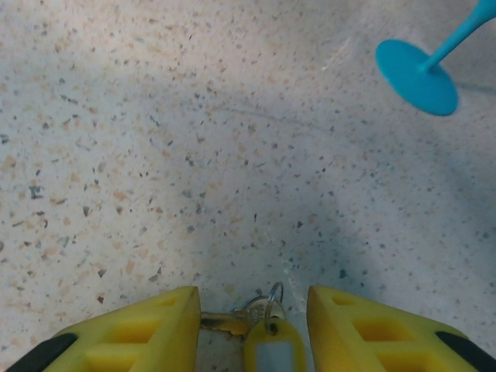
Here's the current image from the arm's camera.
What's the left/right, up/down, in/out move that gets the jaws onto the brass key @ (232,322) (mm)? Positive means right and up and forward.

(-7, -15, 5)

In the end effector's frame, what is the left/right and up/down move toward the yellow tag @ (271,351) (mm)? Count right and up as positive.

(6, -24)

What depth does the camera see the yellow tag @ (271,351) at (mm)?

104

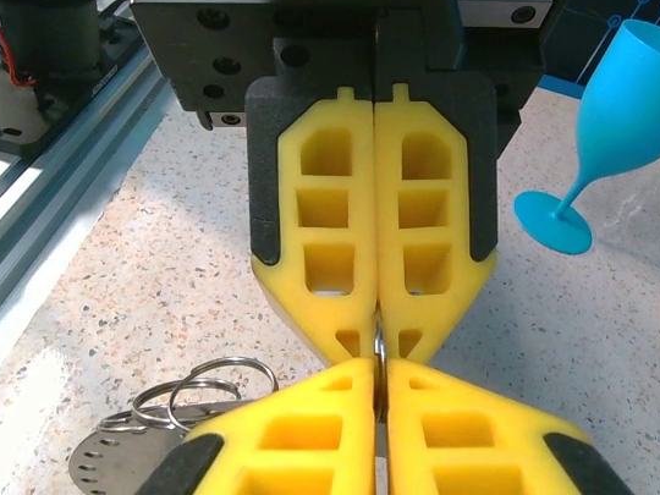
What depth does the camera see the blue goblet @ (616,121) at (mm)?

323

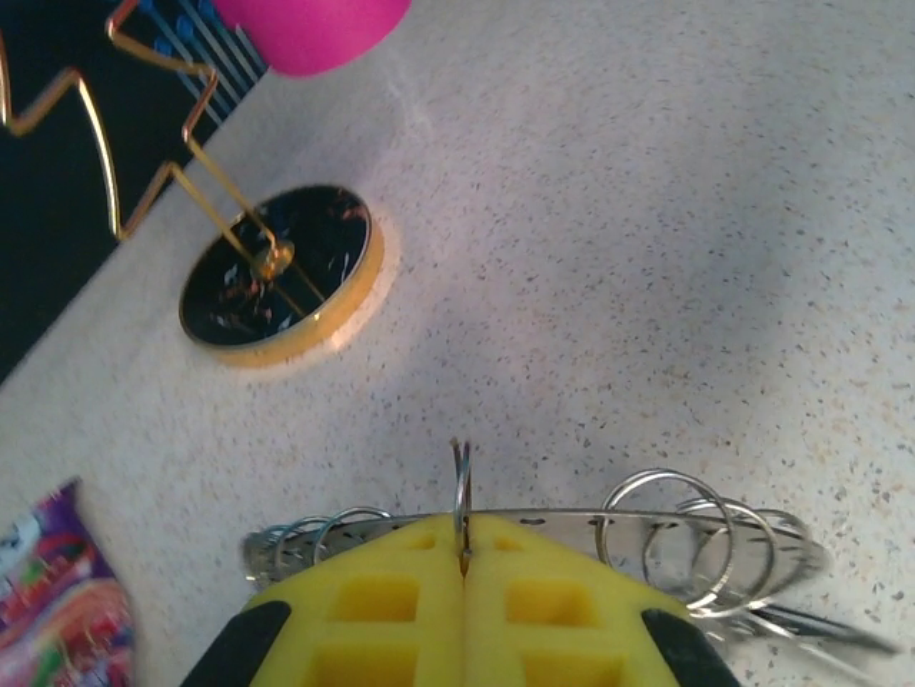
What depth does the camera see the snack packet @ (57,608) at (mm)?

280

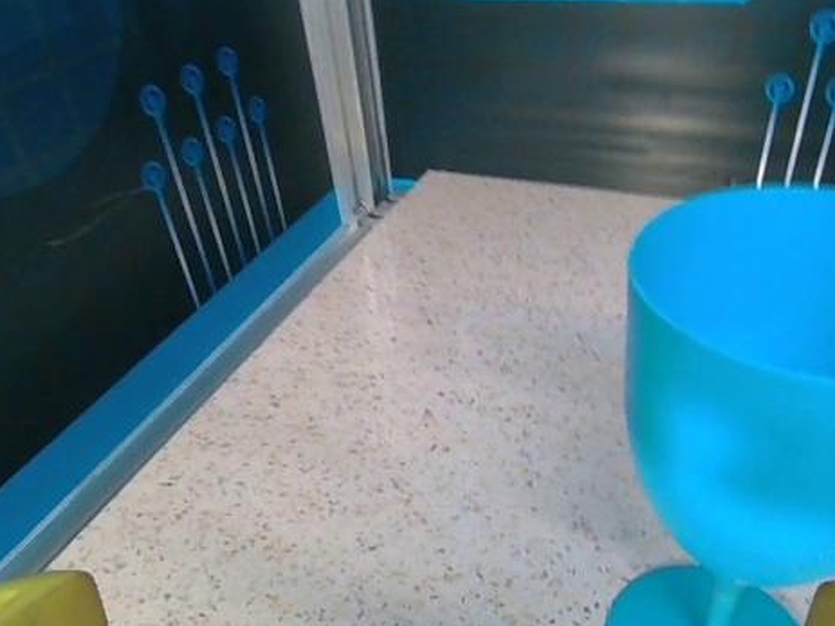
What depth does the camera see the blue goblet @ (821,395) at (mm)?

127

